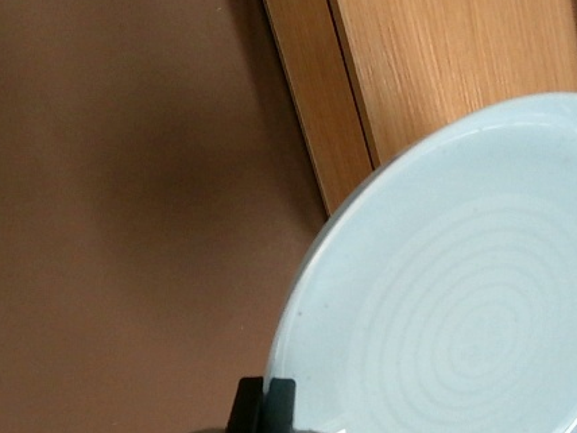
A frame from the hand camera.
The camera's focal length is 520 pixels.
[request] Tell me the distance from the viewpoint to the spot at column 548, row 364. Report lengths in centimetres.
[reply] 20.7 centimetres
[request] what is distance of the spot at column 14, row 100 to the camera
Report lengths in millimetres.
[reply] 393 millimetres
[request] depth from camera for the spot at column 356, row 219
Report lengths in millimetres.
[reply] 150 millimetres
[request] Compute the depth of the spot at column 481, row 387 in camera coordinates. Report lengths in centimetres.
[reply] 20.0 centimetres
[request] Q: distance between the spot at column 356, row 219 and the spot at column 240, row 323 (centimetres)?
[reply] 34.0 centimetres
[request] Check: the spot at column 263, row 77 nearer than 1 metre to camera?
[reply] yes
